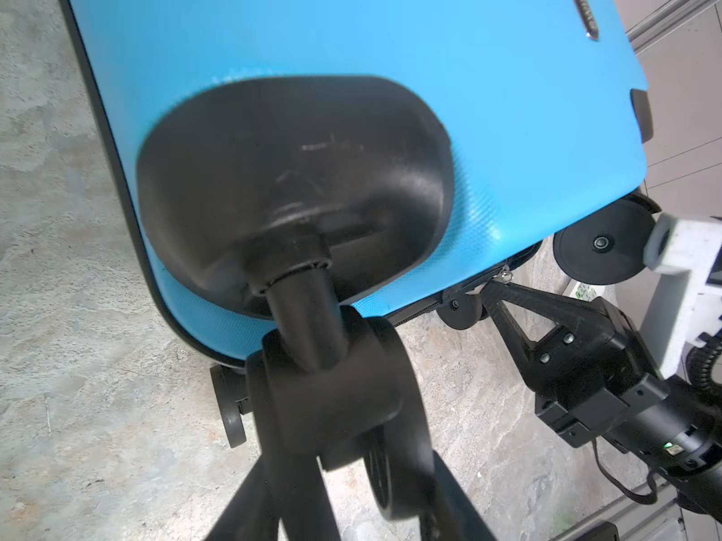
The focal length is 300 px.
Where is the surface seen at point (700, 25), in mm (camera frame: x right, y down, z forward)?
(568, -382, 570)

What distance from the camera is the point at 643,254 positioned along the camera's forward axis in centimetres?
21.1

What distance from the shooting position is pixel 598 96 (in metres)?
0.141

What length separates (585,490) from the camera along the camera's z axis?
0.445 m

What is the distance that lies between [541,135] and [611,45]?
10.1 cm

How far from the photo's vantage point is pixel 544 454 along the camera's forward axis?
41.8 centimetres

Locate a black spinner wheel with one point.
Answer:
(458,312)

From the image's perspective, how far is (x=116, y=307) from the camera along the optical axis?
0.724ft

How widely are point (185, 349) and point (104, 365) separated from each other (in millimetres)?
54

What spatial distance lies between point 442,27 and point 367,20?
2.5cm

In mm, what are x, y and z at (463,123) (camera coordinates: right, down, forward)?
(29, -39, 92)

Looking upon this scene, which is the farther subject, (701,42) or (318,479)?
(701,42)

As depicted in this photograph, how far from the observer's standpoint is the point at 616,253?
0.217 metres

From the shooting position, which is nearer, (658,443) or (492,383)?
(658,443)

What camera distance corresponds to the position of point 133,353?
0.220 m

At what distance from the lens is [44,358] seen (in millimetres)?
196

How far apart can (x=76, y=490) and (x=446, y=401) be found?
1.108 ft

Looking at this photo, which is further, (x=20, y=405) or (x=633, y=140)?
(x=20, y=405)
